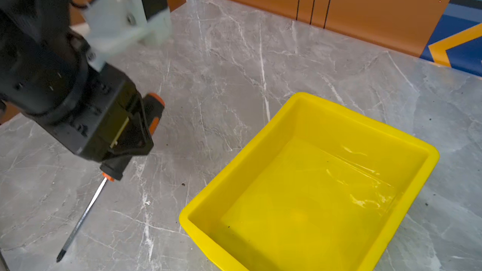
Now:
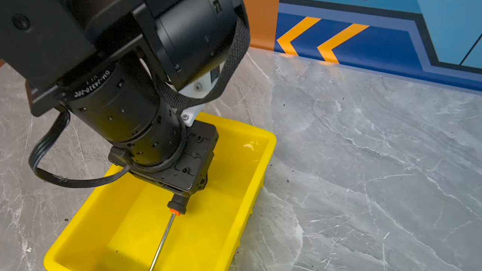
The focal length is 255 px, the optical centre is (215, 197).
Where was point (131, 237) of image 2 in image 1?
[244, 216]
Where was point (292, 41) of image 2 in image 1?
[449, 50]
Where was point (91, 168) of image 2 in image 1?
[211, 141]
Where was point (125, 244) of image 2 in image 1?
[237, 222]
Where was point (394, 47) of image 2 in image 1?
out of view
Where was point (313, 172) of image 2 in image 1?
[460, 202]
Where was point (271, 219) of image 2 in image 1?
[401, 241]
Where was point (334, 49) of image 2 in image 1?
out of view
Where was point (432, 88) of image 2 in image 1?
out of view
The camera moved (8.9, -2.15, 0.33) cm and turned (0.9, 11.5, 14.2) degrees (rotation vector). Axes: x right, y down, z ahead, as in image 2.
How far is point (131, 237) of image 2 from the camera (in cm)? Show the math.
In image 1: (244, 216)
Lens distortion: small
With the camera's turn undone = (244, 216) rotated by (-0.9, -11.5, -14.2) degrees = (197, 219)
Disparity in x = 197 - 131 = 66 px
Pixels from centre = 197 - 215 = -18 px
Depth = (focal length * move right - pixels from centre * move ahead) / disparity = (255 * 8.9 - (-18) * 0.33) / 66 = (2269.5 - (-5.94)) / 66 = 2275.44 / 66 = 34.5 cm
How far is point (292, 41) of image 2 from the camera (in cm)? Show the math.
In image 1: (449, 50)
Lens distortion: small, but non-square pixels can throw off triangulation
Depth by eye ≈ 52.0 cm
